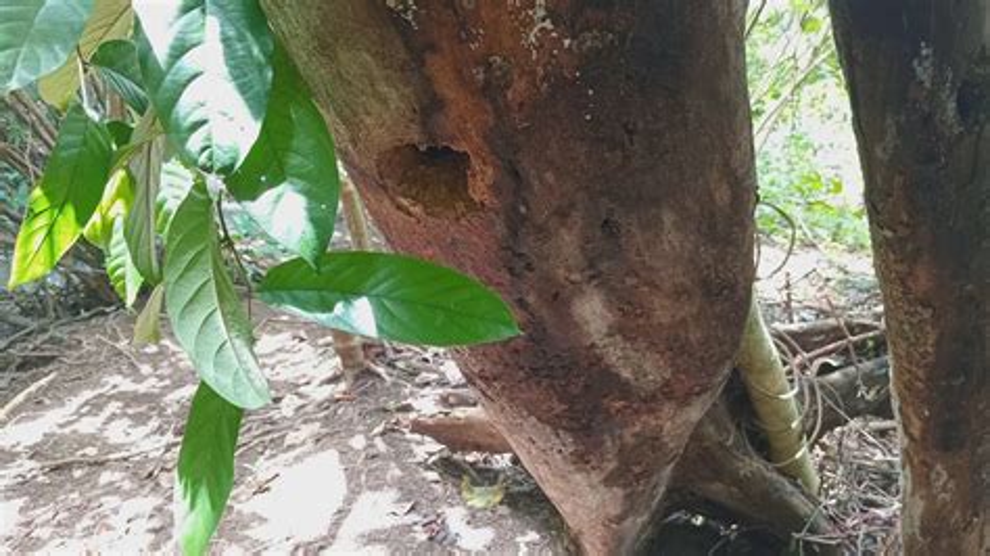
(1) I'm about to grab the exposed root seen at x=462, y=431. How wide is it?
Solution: about 62 millimeters
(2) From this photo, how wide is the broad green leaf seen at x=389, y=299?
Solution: about 57 millimeters
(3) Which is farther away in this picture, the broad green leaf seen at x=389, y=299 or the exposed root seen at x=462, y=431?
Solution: the exposed root
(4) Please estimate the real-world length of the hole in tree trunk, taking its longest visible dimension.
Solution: about 98 millimeters
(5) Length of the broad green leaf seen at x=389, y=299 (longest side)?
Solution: about 173 millimeters
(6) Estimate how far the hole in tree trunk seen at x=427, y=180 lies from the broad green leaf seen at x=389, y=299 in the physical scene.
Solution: about 282 millimeters
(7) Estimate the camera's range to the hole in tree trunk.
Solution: about 1184 millimeters
